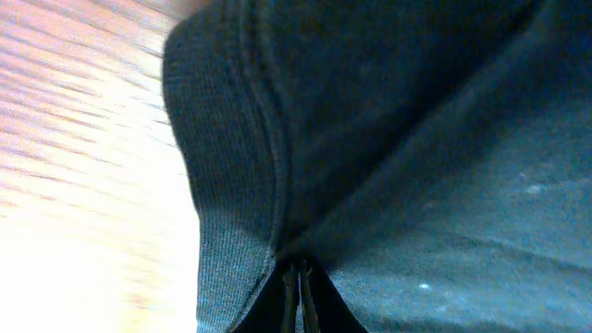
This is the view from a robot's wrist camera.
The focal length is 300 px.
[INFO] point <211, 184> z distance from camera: 8.3 cm
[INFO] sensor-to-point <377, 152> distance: 8.6 cm
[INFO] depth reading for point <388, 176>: 8.9 cm
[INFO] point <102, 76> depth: 6.3 cm
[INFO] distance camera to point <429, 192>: 9.3 cm
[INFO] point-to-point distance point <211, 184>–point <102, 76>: 3.6 cm
